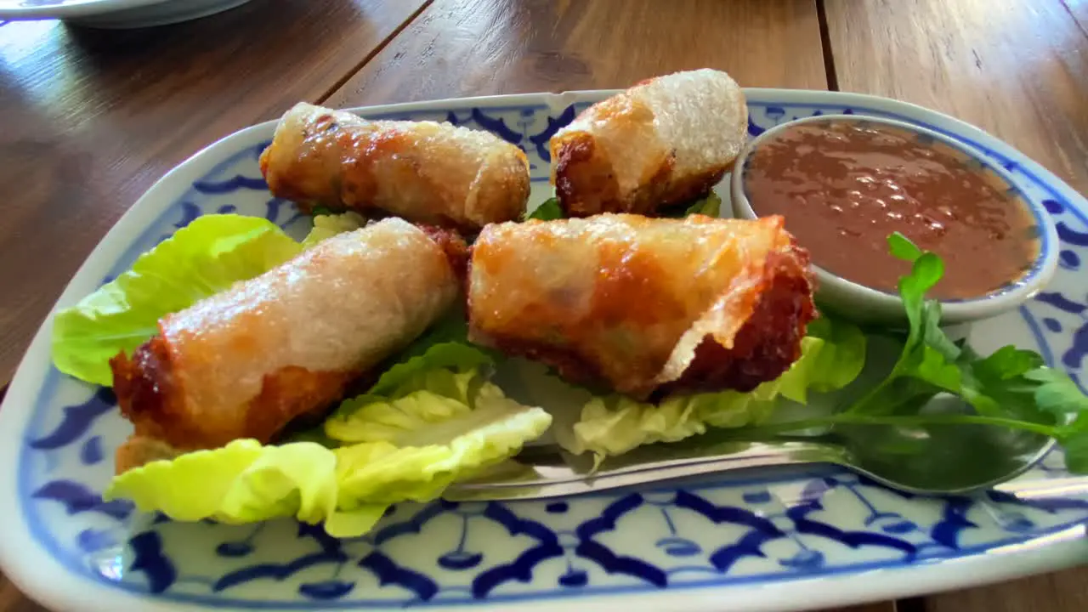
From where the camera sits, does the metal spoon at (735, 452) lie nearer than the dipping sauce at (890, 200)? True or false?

True

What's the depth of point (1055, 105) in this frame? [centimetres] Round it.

34 centimetres

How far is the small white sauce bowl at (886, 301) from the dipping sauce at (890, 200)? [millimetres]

38 millimetres

